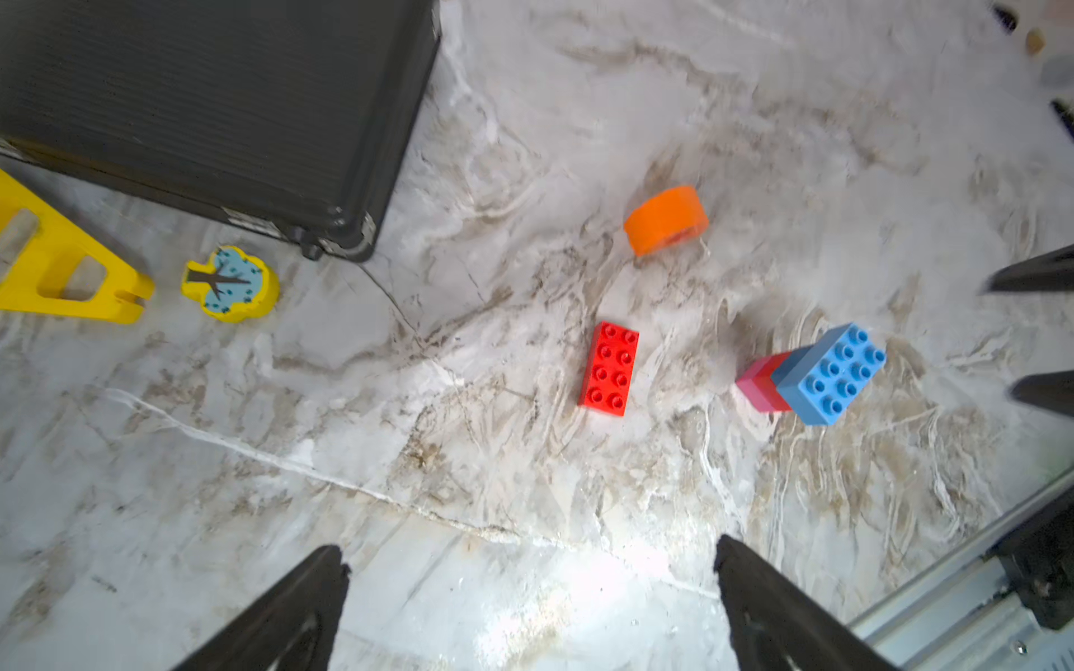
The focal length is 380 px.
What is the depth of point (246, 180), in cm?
23.1
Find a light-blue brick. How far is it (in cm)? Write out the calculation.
Position in the image: (829, 376)
Opposite edges: (795, 411), (868, 338)
Span in the image = sqrt((868 - 795)^2 + (411 - 338)^2) = 103 px
Real span ≈ 6.6 cm
Distance from the camera = focal length * real span / span in the image = 380 * 6.6 / 103 = 24.3 cm
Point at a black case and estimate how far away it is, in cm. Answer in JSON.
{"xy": [240, 110], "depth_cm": 23.6}
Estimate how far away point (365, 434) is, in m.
0.271
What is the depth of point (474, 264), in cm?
30.5
